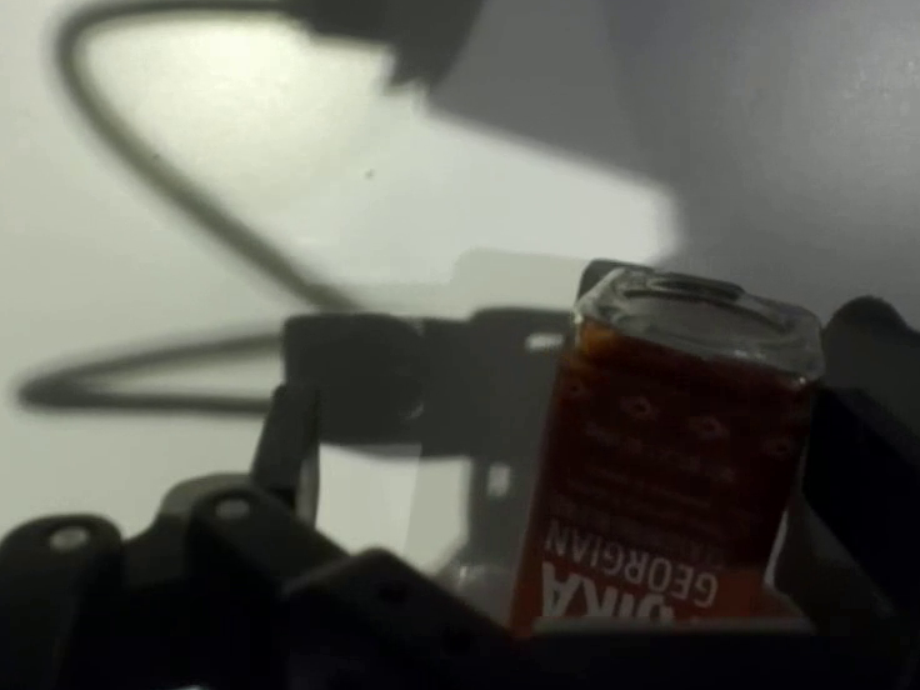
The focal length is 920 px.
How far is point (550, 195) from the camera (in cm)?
19.1
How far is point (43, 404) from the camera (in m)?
0.209
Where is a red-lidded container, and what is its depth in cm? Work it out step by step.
Position in the image: (693, 359)
Opposite edges: (544, 442), (791, 491)
Size in the image = √((791 − 544)² + (491 − 442)²) = 252 px
Real size ≈ 4.2 cm
Distance = focal length × real size ÷ size in the image = 920 × 4.2 ÷ 252 = 15.3 cm
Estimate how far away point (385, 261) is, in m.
0.196
